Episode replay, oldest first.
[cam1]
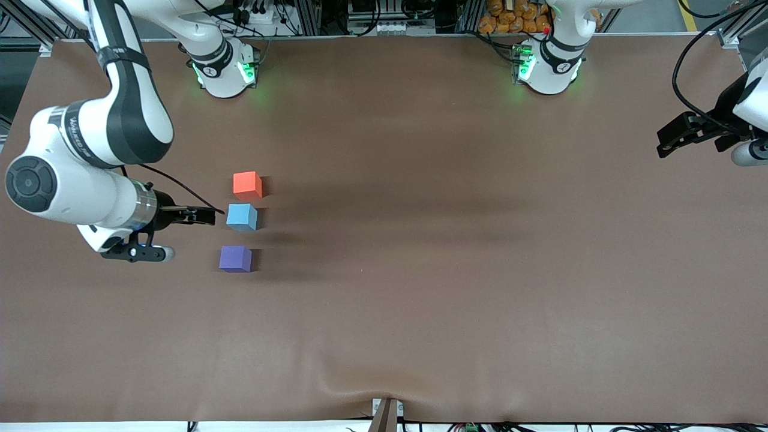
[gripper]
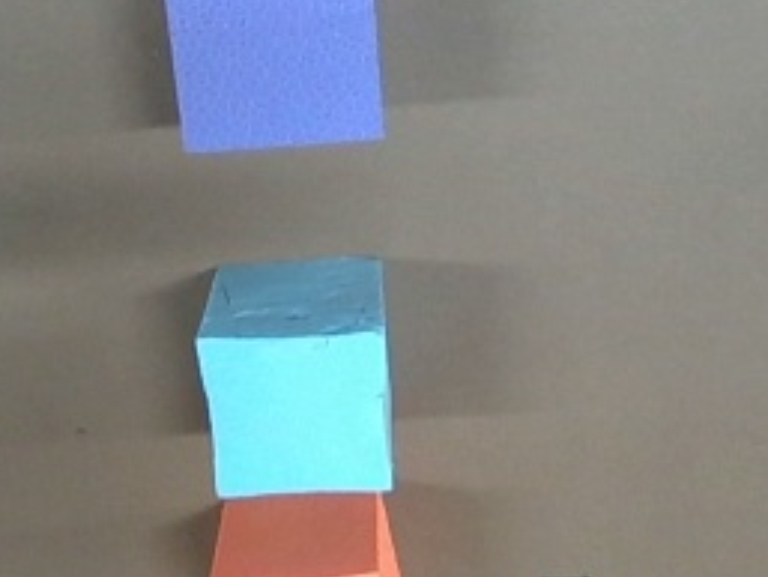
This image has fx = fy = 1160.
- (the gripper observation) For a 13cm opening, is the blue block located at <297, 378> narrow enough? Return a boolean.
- True
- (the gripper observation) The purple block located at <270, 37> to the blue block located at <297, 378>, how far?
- I'd say 11.2cm.
